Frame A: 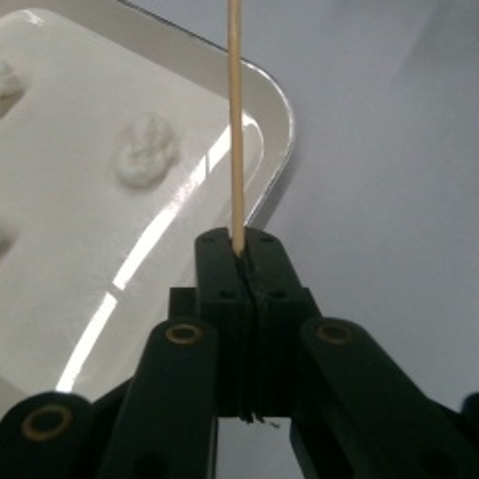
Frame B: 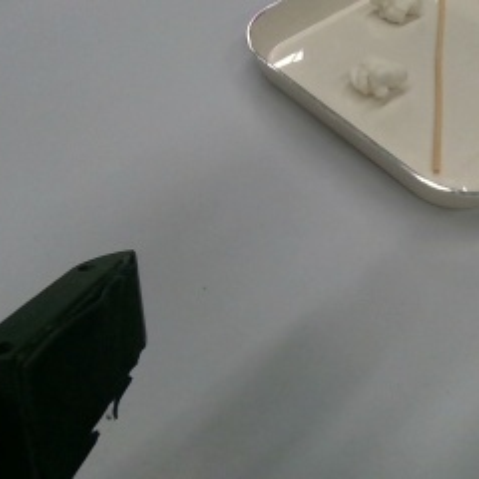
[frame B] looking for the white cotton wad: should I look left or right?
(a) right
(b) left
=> (a)
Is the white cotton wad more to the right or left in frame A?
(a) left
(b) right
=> (a)
